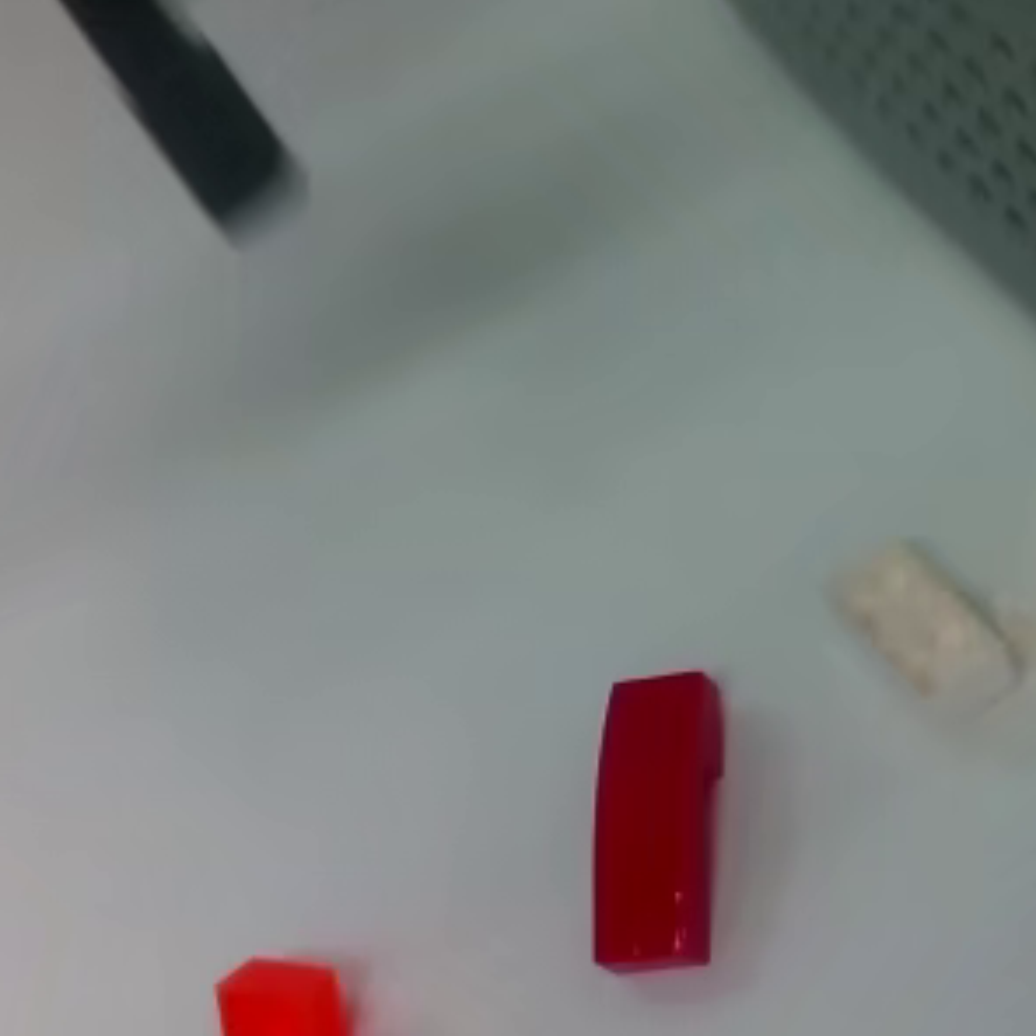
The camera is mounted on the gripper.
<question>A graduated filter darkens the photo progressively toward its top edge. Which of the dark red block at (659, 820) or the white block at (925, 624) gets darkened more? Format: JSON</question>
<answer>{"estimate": "the white block"}</answer>
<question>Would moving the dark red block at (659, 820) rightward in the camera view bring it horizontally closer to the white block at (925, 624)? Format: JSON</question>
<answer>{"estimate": "yes"}</answer>
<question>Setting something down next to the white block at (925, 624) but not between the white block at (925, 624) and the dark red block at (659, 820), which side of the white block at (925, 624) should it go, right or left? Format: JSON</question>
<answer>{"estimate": "right"}</answer>
